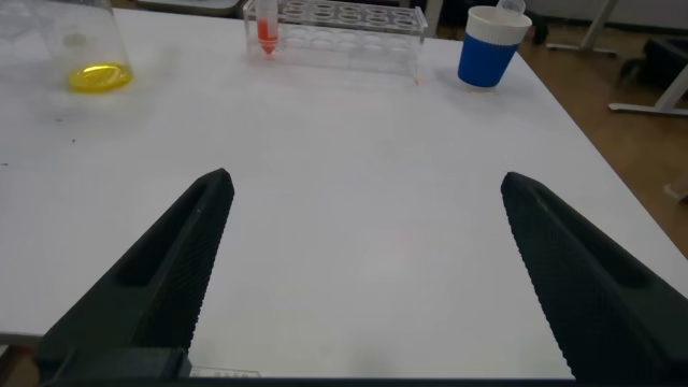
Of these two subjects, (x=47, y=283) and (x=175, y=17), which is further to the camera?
(x=175, y=17)

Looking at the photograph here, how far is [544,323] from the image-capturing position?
243mm

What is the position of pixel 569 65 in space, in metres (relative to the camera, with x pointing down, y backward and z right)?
(-0.941, -2.464, 1.626)

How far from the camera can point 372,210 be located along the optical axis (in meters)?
0.307

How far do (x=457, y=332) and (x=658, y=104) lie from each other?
2534 mm

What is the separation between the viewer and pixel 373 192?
0.323 meters

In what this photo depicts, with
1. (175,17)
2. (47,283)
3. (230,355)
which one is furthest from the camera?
(175,17)

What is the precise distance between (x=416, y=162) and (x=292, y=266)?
17.4 cm

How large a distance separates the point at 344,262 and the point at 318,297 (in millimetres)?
35

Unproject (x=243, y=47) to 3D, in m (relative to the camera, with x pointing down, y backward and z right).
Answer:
(-0.229, -0.533, -0.150)

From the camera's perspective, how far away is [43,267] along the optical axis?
0.242 metres

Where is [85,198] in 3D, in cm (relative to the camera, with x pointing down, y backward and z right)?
(0.1, -29.0, -21.4)

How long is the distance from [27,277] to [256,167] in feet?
0.610

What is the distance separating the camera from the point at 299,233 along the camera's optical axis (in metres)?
0.282

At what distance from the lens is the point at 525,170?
0.364m

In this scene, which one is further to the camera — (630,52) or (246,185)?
(630,52)

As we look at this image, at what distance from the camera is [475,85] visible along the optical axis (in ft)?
1.597

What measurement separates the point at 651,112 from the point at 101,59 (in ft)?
8.664

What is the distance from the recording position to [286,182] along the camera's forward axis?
0.323m

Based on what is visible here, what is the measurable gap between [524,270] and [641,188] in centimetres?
170.6

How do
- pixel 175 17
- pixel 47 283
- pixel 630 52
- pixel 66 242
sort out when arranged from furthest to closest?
pixel 630 52 → pixel 175 17 → pixel 66 242 → pixel 47 283

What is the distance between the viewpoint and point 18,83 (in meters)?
0.411

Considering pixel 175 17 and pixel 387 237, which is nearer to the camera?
pixel 387 237
